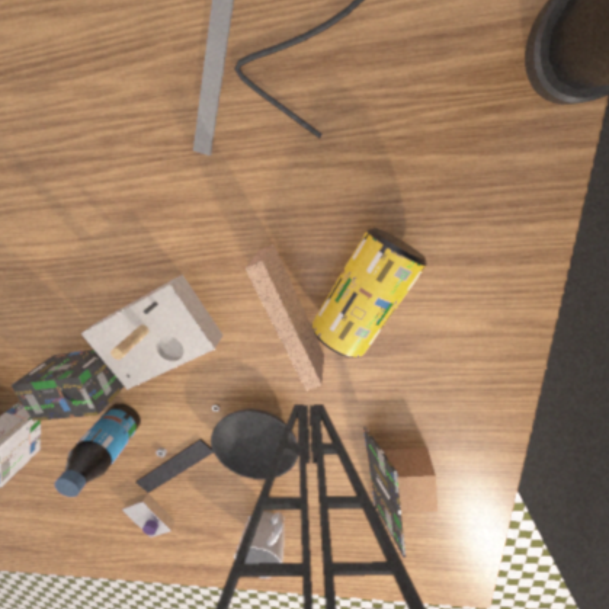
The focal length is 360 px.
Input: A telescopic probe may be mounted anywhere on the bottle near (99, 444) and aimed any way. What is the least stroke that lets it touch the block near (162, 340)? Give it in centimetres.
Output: 6
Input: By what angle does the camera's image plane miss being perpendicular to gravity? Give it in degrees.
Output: 23
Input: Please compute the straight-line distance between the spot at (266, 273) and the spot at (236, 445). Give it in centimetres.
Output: 29
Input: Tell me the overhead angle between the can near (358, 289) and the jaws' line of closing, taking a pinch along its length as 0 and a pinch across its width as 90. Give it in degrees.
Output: 64
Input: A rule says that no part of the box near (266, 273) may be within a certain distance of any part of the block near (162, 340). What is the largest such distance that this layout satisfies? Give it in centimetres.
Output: 9
